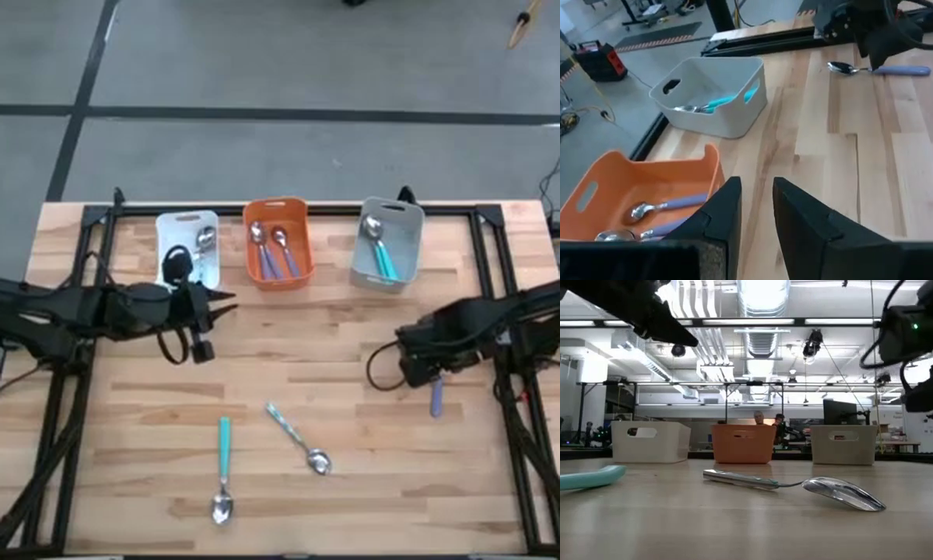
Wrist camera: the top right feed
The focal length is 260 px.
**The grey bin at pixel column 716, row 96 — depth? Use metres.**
~0.552 metres.

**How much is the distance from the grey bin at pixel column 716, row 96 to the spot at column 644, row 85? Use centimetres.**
~241.7 centimetres.

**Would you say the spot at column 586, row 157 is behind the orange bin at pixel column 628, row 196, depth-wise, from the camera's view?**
Yes.

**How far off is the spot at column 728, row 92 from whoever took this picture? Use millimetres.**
~542 millimetres.

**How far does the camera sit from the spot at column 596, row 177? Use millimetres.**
~365 millimetres.

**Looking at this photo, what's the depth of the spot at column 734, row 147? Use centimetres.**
~43.5 centimetres.

